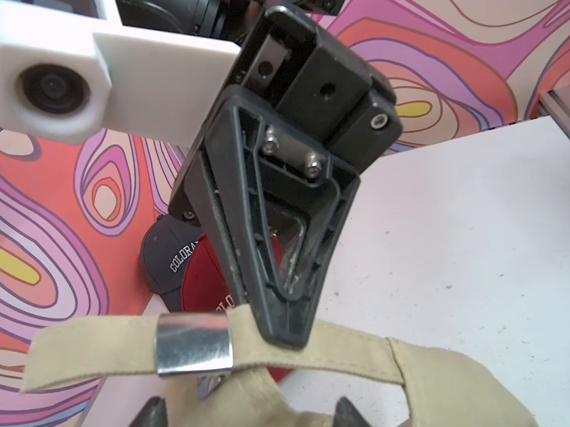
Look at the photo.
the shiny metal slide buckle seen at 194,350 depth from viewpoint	8.6 cm.
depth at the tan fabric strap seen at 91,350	8.0 cm.
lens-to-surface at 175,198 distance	15.4 cm.
